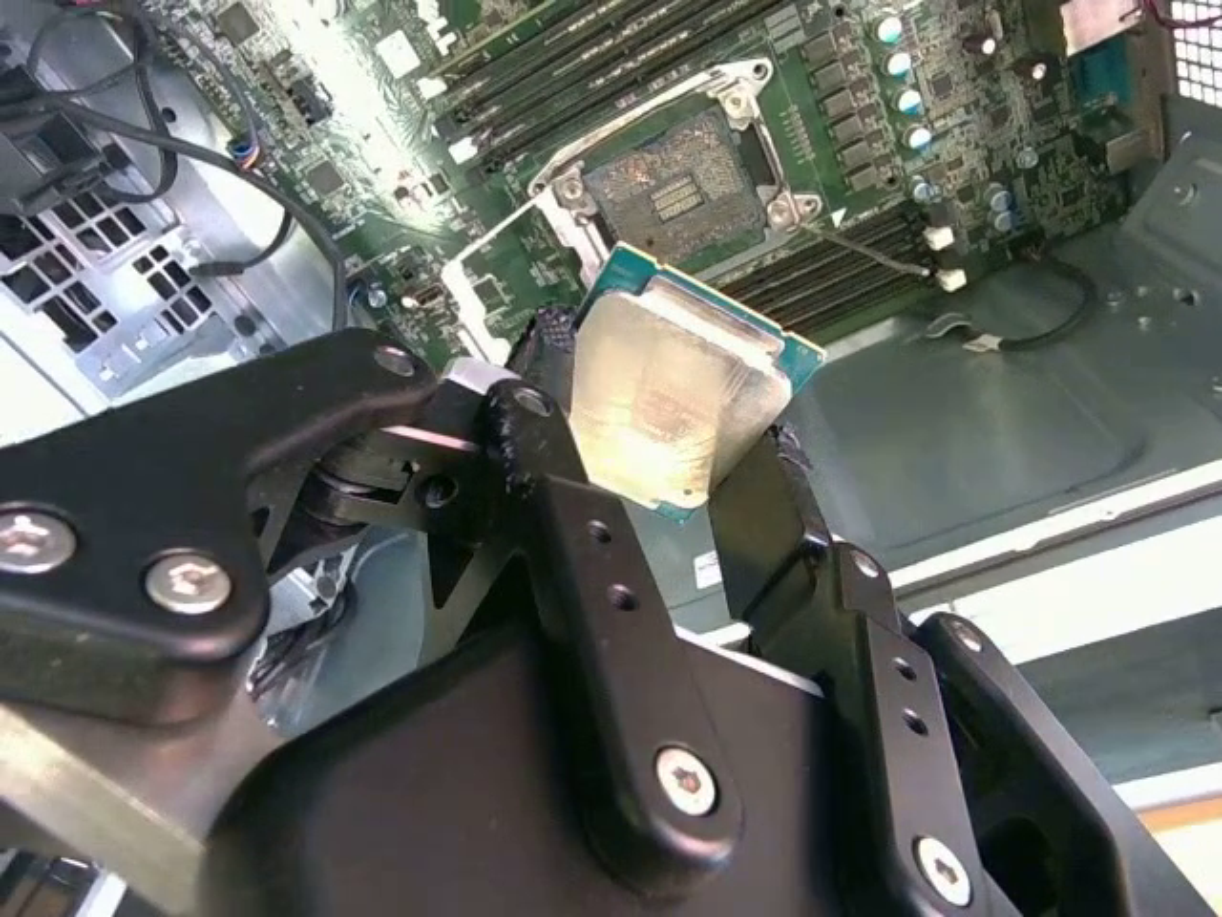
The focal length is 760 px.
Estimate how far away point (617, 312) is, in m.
0.134
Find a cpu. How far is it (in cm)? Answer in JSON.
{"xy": [678, 402], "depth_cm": 14.5}
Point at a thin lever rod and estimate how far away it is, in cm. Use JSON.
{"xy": [902, 264], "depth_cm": 31.6}
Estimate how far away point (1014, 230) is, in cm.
30.9
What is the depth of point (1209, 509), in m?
0.203
